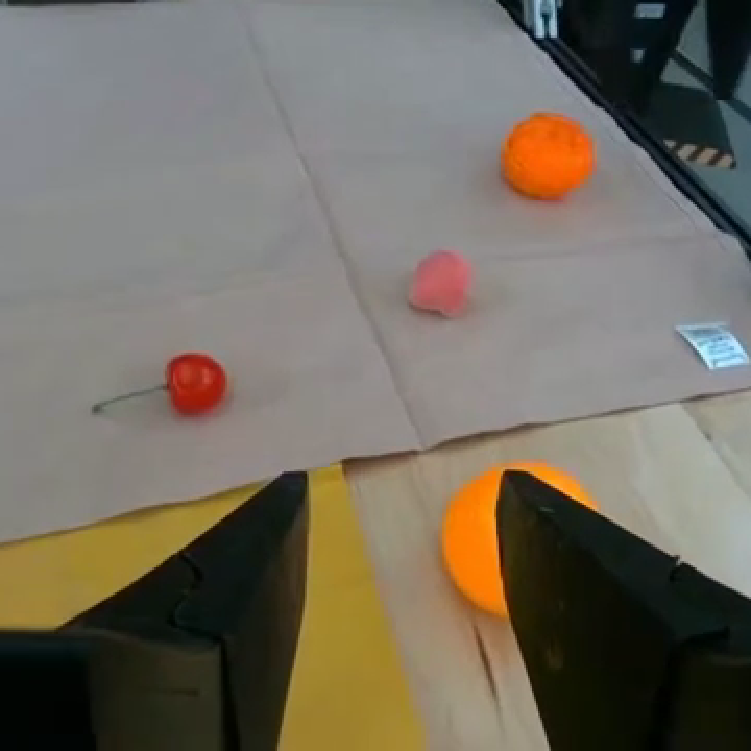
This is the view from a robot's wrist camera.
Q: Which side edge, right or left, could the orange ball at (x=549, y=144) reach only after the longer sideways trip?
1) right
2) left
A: 2
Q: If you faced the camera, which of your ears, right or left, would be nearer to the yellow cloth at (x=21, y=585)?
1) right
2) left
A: 1
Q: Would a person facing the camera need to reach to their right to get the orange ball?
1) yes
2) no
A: 2
